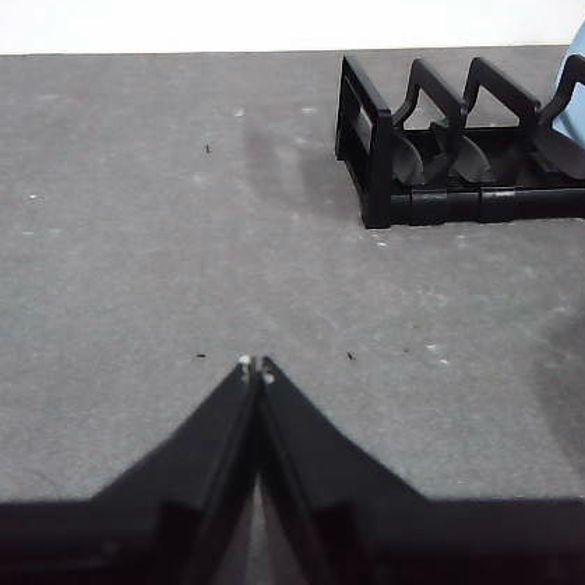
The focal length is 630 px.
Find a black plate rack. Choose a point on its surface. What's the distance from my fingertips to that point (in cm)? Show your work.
Where the fingertips would meet: at (255, 379), depth: about 13.3 cm
Black plate rack: at (448, 172), depth: about 43.2 cm
Forward = object depth - fingertip depth = 43.2 - 13.3 = 29.9 cm
Right of the fingertips: about 13.1 cm
Down from the fingertips: about -8.0 cm
Total distance = sqrt(forward^2 + right^2 + down^2) = sqrt(29.9^2 + 13.1^2 + (-8.0)^2) = 33.6 cm
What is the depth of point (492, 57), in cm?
72.0
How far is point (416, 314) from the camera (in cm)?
33.4
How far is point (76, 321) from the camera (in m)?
0.329
